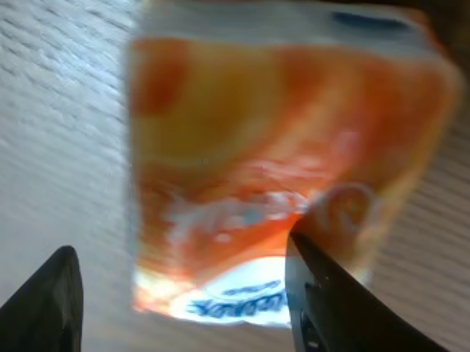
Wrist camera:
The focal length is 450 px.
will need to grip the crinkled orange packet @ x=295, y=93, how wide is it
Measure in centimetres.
I'd put it at 5.4 centimetres.
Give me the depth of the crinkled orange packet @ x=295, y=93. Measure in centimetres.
Depth: 7.5 centimetres.
